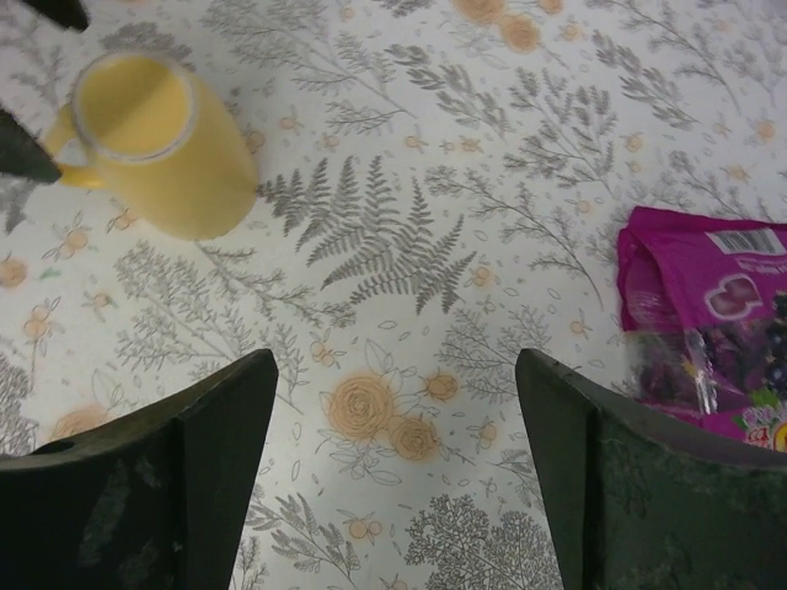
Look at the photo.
If a robot mixed up left and right and fetched what it thought was the left one of the yellow mug and the magenta packet seen at column 701, row 279 in this image, which would it bring, the yellow mug or the magenta packet seen at column 701, row 279? -> The magenta packet
If you trim the photo inward from its left edge, which gets cut off first, the magenta packet seen at column 701, row 279 or the yellow mug? -> The yellow mug
